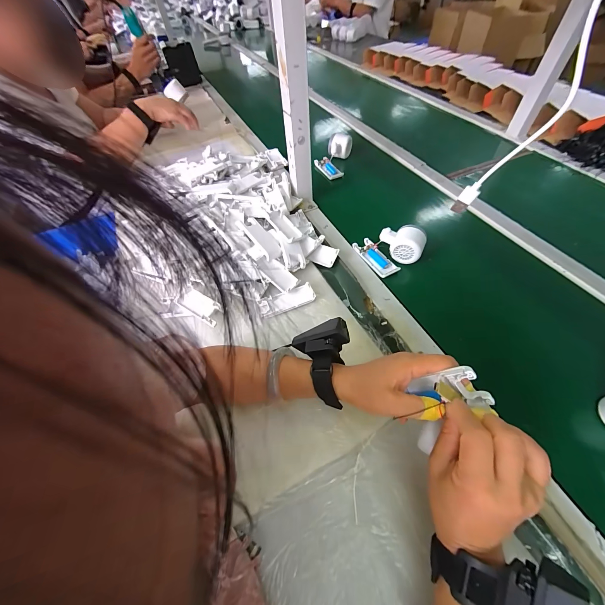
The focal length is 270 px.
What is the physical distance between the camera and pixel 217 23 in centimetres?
199.0

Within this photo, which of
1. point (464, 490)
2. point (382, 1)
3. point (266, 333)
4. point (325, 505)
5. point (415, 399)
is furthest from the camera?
point (382, 1)

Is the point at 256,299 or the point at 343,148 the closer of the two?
the point at 256,299

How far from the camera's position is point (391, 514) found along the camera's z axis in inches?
11.82

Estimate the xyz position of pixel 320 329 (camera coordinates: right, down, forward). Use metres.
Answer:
(0.022, 0.033, 0.336)

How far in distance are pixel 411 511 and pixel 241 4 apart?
2829mm

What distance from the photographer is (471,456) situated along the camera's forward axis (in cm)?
20.9

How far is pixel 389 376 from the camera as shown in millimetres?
274

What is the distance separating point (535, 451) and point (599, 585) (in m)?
0.174

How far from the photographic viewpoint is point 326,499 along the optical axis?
12.27 inches

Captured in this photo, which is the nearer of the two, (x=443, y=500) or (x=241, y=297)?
(x=443, y=500)

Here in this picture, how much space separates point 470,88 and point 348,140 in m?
0.572

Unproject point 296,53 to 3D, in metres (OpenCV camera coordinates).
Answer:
(-0.009, -0.407, 0.437)

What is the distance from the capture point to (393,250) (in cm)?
51.6

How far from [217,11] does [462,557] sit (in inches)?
116.62

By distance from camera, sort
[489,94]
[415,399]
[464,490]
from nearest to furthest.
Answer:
[464,490]
[415,399]
[489,94]

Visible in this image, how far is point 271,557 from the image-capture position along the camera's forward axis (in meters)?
0.286

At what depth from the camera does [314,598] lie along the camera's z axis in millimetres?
267

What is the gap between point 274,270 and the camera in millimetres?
495

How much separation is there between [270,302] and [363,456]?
274mm

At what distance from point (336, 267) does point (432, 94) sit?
1.022 m

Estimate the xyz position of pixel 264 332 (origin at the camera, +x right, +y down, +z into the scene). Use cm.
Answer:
(-6.5, 5.2, 45.3)

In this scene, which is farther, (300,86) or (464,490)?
(300,86)
